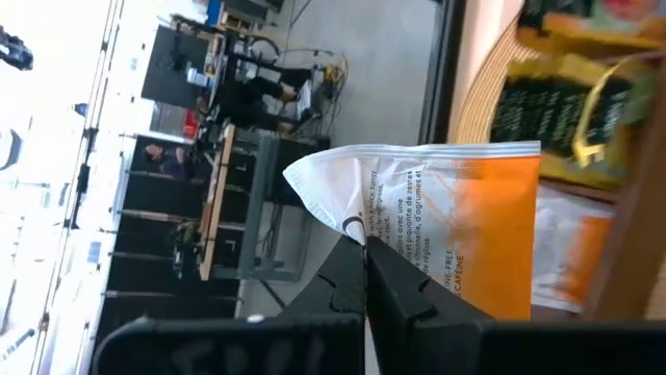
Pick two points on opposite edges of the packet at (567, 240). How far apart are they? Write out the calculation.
True span ≈ 7.0 cm
Edges: (554, 308), (576, 196)
Span in the image = √((576 − 554)² + (308 − 196)²) = 114 px
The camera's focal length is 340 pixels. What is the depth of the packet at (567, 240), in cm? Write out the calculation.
Distance from the camera = focal length × true span / span in the image = 340 × 7.0 / 114 = 20.9 cm
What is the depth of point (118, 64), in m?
3.559
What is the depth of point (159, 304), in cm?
381.2
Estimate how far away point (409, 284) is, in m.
0.072
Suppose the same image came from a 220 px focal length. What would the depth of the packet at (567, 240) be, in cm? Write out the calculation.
Distance from the camera = focal length × true span / span in the image = 220 × 7.0 / 114 = 13.5 cm
